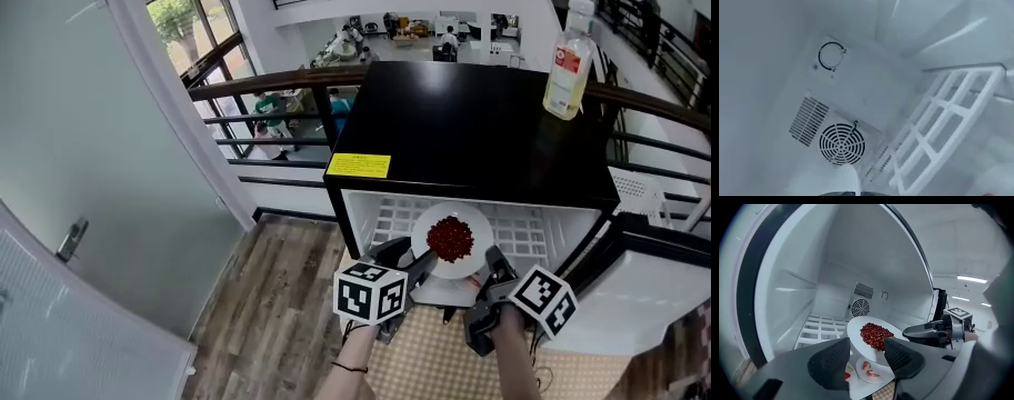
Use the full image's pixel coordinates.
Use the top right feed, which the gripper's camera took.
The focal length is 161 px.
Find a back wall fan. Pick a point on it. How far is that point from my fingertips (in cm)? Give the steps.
Where the fingertips would meet: pixel (848, 190), depth ~ 10.7 cm
Back wall fan: pixel (837, 144), depth ~ 27.8 cm
Ahead = object depth - fingertip depth = 27.8 - 10.7 = 17.1 cm
Right of the fingertips ~ -2.9 cm
Down from the fingertips ~ -0.1 cm
Distance = sqrt(ahead**2 + right**2 + down**2) = sqrt(17.1**2 + (-2.9)**2 + (-0.1)**2) = 17.3 cm
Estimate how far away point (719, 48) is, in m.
0.106
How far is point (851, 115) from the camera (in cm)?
27.3
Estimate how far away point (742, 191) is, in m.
0.258
